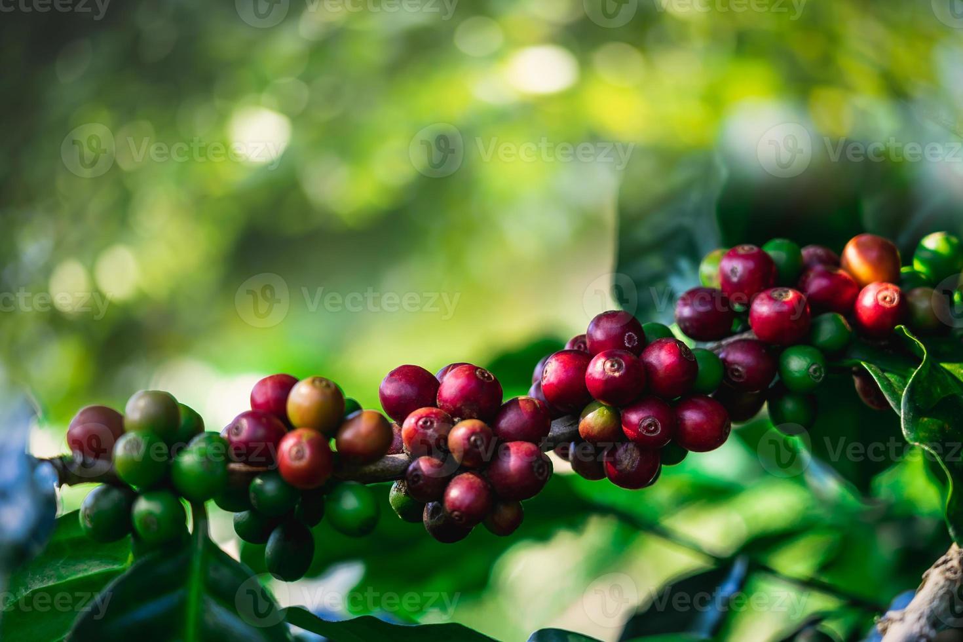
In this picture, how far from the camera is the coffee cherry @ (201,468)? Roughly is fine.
10 inches.
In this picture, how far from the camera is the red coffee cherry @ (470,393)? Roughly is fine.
10 inches.
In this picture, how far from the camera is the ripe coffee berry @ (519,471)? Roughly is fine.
10 inches.
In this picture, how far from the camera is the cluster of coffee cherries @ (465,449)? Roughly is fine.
10 inches.
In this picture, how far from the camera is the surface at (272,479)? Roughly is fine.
10 inches.
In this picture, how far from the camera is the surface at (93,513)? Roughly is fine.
10 inches.
